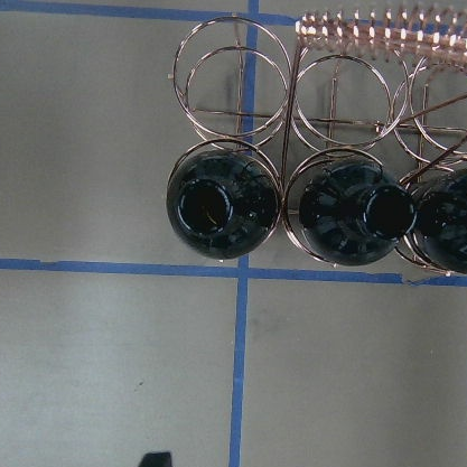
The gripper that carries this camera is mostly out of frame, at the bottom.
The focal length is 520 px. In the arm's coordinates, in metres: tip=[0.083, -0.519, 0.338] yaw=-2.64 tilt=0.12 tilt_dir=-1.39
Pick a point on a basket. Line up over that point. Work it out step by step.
Basket: pixel (230, 67)
Going straight down, the gripper lands at: (290, 335)
Gap right in the picture ≈ -0.054 m
Gap up in the picture ≈ 0.254 m
Picture right, in the arm's axes = (cos(yaw), sin(yaw)) = (cos(-2.64), sin(-2.64)) = (-0.877, -0.481)
Picture up, in the arm's axes = (-sin(yaw), cos(yaw)) = (0.481, -0.877)
Move = gap right × picture right + gap up × picture up = -0.054 × (-0.877, -0.481) + 0.254 × (0.481, -0.877) = (0.170, -0.197) m
Target = tip + move = (0.083, -0.519) + (0.170, -0.197) = (0.253, -0.716) m
Distance to move = √(0.170² + (-0.197)²) = 0.260 m
Lined up to begin with (within 0.02 m)? 0.260 ≥ 0.02, so no
